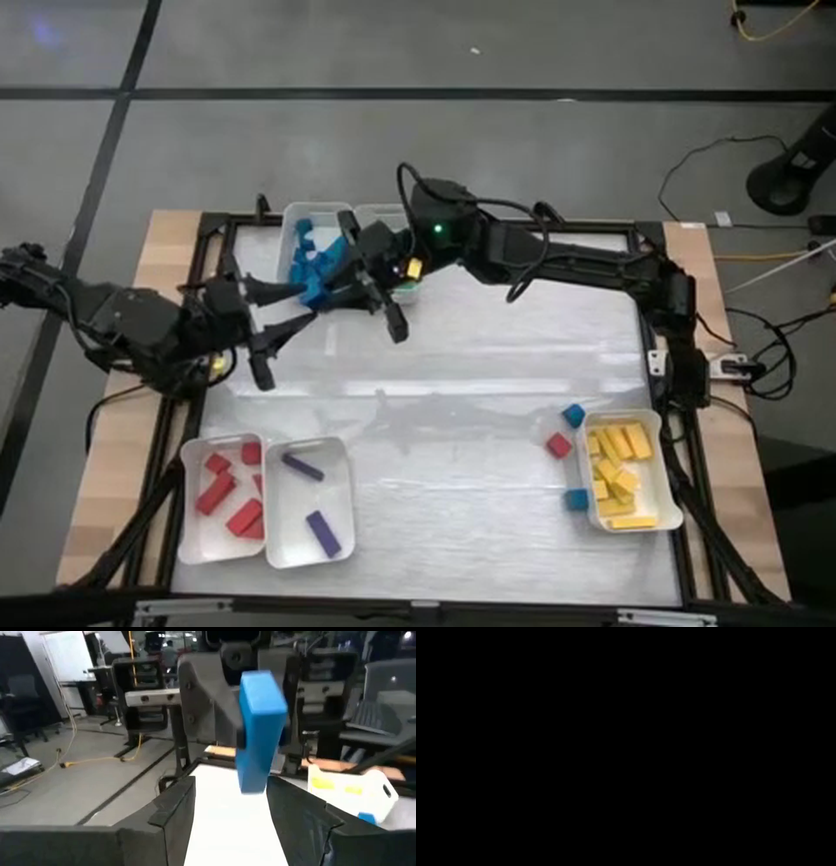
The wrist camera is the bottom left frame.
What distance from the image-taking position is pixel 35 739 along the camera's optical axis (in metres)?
4.68

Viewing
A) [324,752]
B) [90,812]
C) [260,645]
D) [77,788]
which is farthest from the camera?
[77,788]

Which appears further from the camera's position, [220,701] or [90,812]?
[90,812]

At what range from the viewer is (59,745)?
419.8 cm

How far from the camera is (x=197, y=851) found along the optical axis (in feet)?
1.67

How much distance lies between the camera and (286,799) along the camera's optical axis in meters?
0.08

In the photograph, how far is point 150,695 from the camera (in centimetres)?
15.8

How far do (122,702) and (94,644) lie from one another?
17.129 feet

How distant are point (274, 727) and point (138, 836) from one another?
6.1 centimetres

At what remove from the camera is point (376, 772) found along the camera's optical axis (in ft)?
2.05

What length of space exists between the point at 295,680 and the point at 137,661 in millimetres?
111

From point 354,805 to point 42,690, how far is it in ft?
19.31

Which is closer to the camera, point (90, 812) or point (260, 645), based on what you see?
point (260, 645)

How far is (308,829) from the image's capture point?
68 millimetres

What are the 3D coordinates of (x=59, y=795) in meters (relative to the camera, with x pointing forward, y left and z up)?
(2.631, 1.898, -0.571)

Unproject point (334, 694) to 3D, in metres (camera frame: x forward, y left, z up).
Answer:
(0.170, -0.102, 0.045)

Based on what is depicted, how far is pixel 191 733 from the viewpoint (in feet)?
0.51

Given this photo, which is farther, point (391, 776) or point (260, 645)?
point (391, 776)

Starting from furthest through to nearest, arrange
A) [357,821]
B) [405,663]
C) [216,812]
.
[405,663], [216,812], [357,821]

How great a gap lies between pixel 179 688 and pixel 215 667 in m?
0.04

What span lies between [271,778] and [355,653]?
0.13 meters

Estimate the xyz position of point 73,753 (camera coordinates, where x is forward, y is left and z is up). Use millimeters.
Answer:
(3801, 2476, -53)

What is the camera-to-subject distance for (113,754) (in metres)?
3.63
